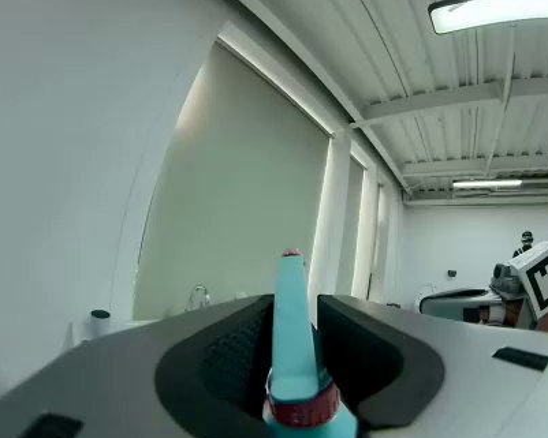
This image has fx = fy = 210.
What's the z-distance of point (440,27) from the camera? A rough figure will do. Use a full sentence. The camera sees point (440,27) at a depth of 0.62 meters.
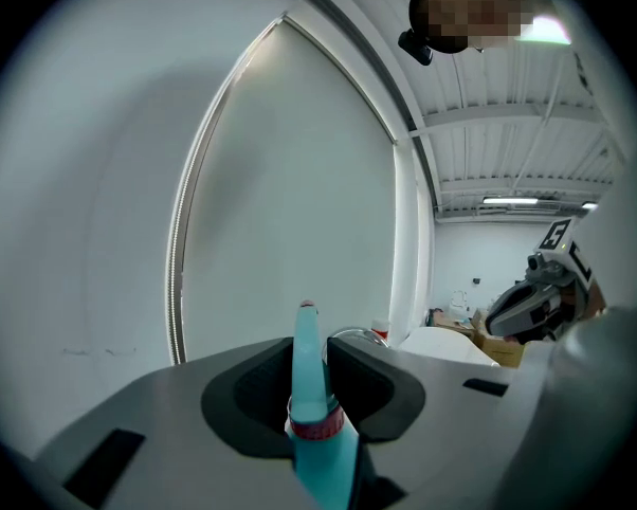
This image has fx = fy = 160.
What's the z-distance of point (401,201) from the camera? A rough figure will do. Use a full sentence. The camera sees point (401,201) at a depth of 1.40 meters.
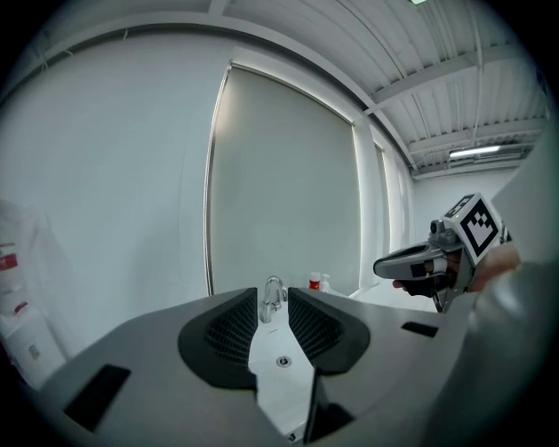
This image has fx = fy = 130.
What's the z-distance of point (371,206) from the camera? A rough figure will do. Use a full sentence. The camera sees point (371,206) at a depth of 1.30 meters.
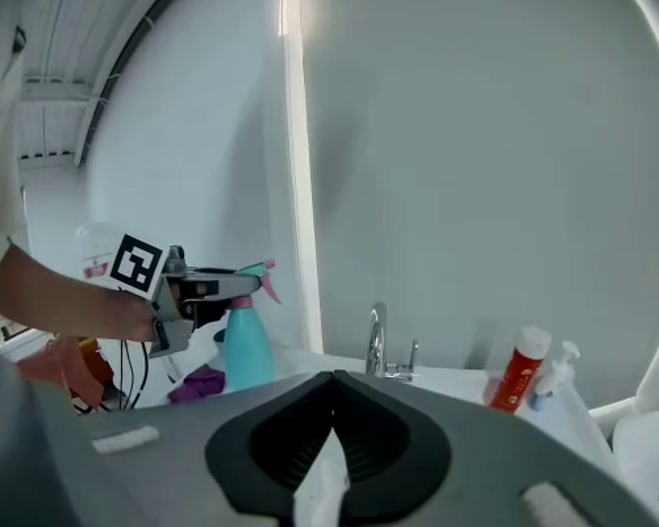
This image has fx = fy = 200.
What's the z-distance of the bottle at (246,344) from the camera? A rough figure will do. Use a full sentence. The camera sees the bottle at (246,344) at a depth of 0.27 meters.
